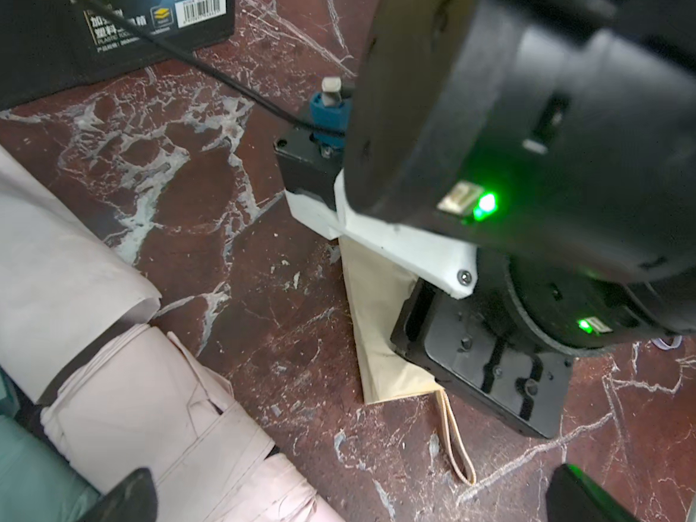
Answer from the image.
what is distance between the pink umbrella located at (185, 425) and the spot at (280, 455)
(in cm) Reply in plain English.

I get 5.2 cm.

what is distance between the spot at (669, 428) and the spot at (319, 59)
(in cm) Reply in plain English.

I get 41.7 cm.

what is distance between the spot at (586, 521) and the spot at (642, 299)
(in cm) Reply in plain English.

I get 5.7 cm.

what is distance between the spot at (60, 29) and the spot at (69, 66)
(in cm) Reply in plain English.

I get 2.7 cm.

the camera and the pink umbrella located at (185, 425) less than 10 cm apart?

no

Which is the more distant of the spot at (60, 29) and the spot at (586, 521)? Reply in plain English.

The spot at (60, 29) is the more distant one.

